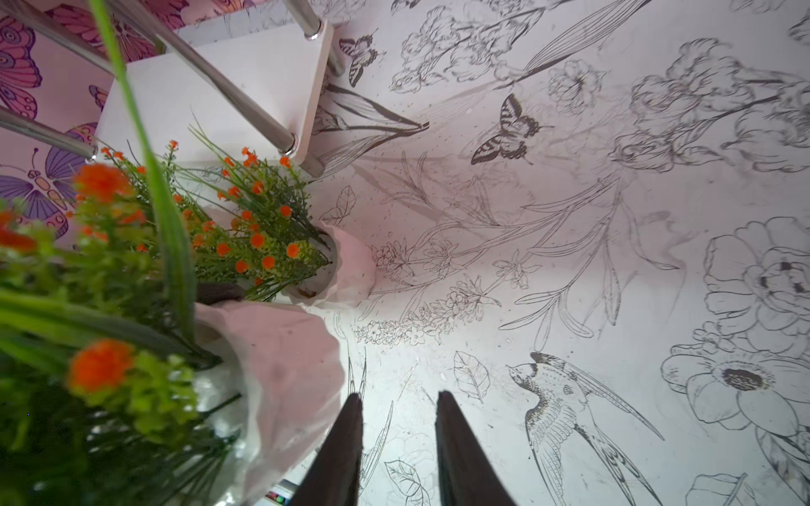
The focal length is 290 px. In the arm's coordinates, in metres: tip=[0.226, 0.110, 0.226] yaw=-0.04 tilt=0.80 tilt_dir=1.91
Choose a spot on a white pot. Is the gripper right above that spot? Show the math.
White pot: at (341, 285)
Where the gripper would land: (475, 358)
Offset right in the picture ≈ -0.119 m
Offset up in the picture ≈ 0.065 m
Picture right, in the arm's axes = (cos(yaw), sin(yaw)) = (cos(-0.04), sin(-0.04)) = (0.999, -0.040)
Picture up, in the arm's axes = (-sin(yaw), cos(yaw)) = (0.040, 0.999)
Move = offset right × picture right + offset up × picture up = -0.119 × (0.999, -0.040) + 0.065 × (0.040, 0.999) = (-0.116, 0.070) m
Target = tip + move = (0.226, 0.110) + (-0.116, 0.070) = (0.110, 0.180) m
Distance to move = √((-0.116)² + 0.070²) = 0.135 m
Lined up (within 0.02 m)? 0.135 ≥ 0.02, so no
